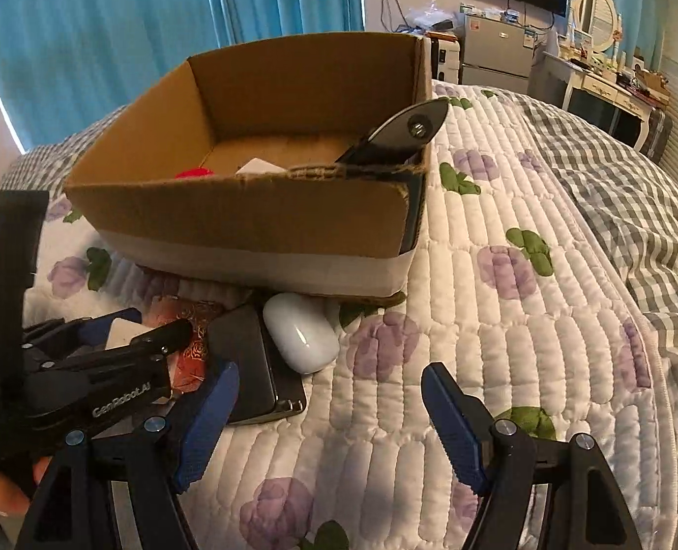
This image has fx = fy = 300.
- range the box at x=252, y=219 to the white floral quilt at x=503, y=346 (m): 0.142
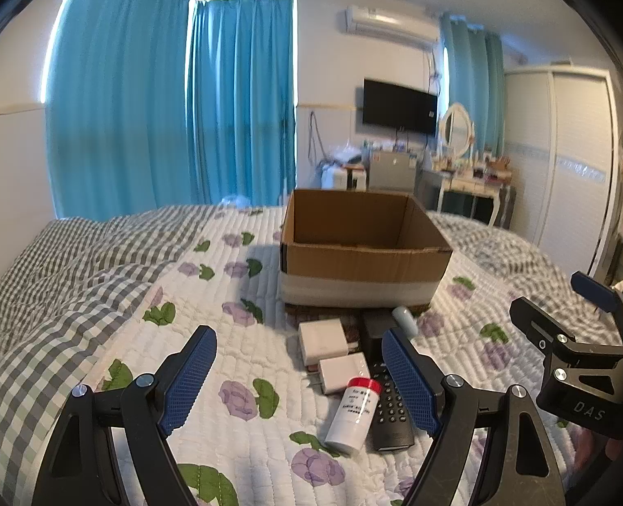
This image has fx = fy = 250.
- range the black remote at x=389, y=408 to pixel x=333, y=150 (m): 2.125
